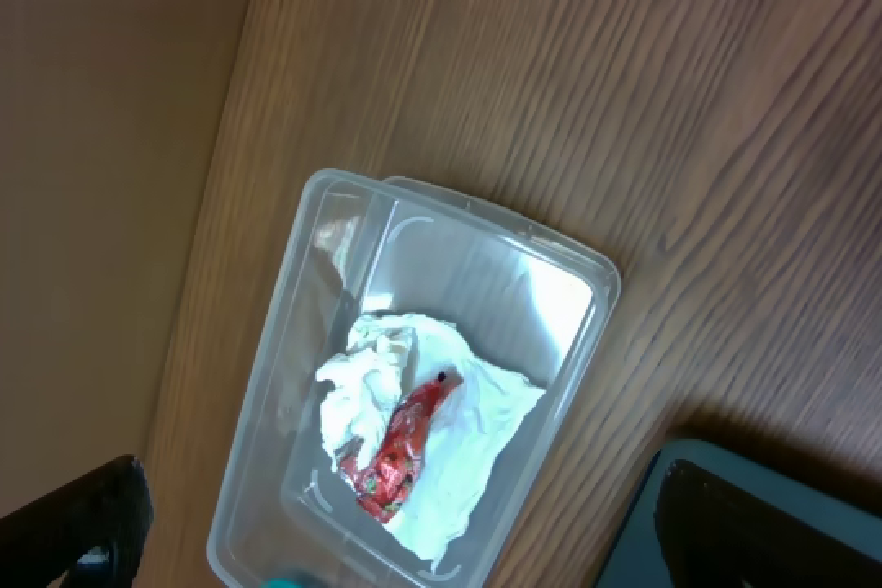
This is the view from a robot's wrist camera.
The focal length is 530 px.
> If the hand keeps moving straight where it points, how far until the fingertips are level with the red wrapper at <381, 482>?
about 23.9 cm
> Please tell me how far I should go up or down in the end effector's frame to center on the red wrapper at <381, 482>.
down: 23.3 cm
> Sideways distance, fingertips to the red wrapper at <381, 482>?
left: 1.6 cm
